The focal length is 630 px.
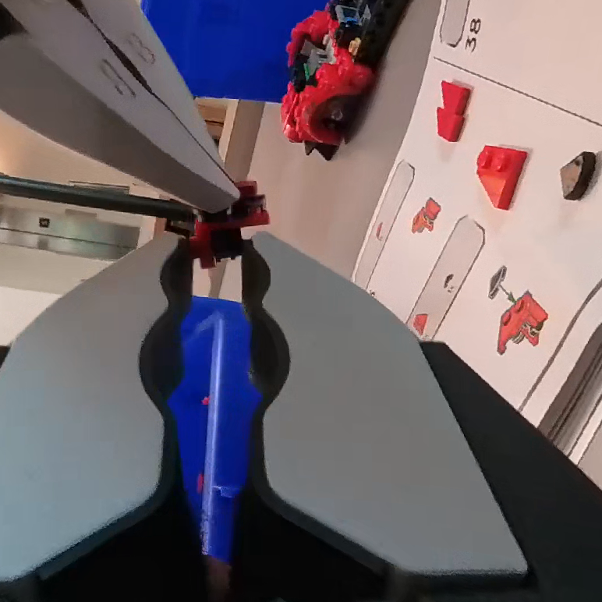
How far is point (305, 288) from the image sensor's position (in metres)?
0.11

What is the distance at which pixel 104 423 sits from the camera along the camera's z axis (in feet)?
0.26

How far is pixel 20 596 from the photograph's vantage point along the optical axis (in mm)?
60

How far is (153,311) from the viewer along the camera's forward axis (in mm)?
99

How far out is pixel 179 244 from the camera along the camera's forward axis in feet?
0.39

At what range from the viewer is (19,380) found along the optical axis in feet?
0.27

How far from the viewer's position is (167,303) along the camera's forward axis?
0.331ft

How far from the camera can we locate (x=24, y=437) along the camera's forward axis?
0.248ft

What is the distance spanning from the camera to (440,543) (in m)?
0.07
